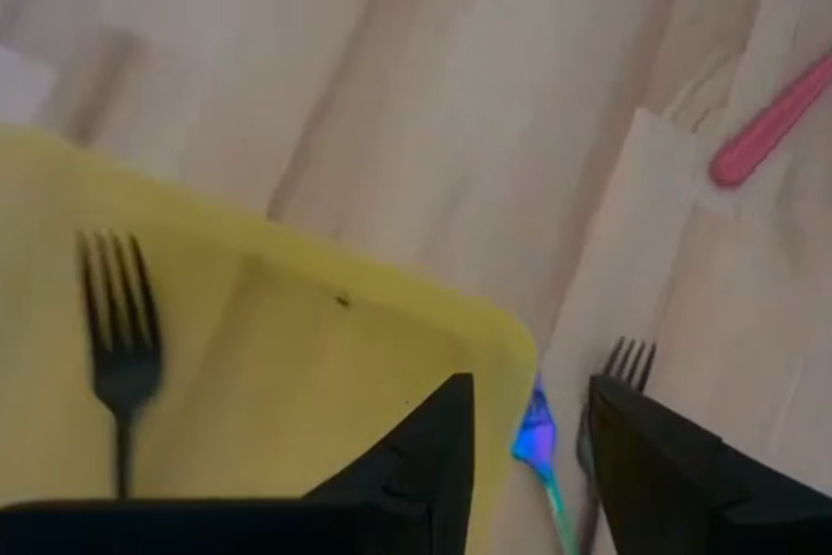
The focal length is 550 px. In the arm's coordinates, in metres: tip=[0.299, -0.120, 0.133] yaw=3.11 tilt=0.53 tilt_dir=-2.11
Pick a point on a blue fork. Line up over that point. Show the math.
Blue fork: pixel (535, 439)
Going straight down, the gripper lands at: (430, 383)
Offset right in the picture ~ 0.050 m
Offset up in the picture ~ -0.026 m
Picture right, in the arm's axes = (cos(yaw), sin(yaw)) = (cos(3.11), sin(3.11)) = (-1.000, 0.032)
Picture up, in the arm's axes = (-sin(yaw), cos(yaw)) = (-0.032, -1.000)
Move = offset right * picture right + offset up * picture up = 0.050 * (-1.000, 0.032) + (-0.026) * (-0.032, -1.000) = (-0.049, 0.028) m
Target = tip + move = (0.299, -0.120) + (-0.049, 0.028) = (0.250, -0.092) m
Distance to move = sqrt((-0.049)**2 + 0.028**2) = 0.056 m
Lined up before the move (within 0.02 m)? 0.056 >= 0.02, so no
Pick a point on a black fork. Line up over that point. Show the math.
Black fork: pixel (629, 364)
Going straight down, the gripper lands at: (430, 383)
Offset right in the picture ~ 0.099 m
Offset up in the picture ~ 0.009 m
Picture right, in the arm's axes = (cos(yaw), sin(yaw)) = (cos(3.11), sin(3.11)) = (-1.000, 0.032)
Picture up, in the arm's axes = (-sin(yaw), cos(yaw)) = (-0.032, -1.000)
Move = offset right * picture right + offset up * picture up = 0.099 * (-1.000, 0.032) + 0.009 * (-0.032, -1.000) = (-0.099, -0.006) m
Target = tip + move = (0.299, -0.120) + (-0.099, -0.006) = (0.200, -0.126) m
Distance to move = sqrt((-0.099)**2 + (-0.006)**2) = 0.099 m
Lined up before the move (within 0.02 m)? 0.099 >= 0.02, so no
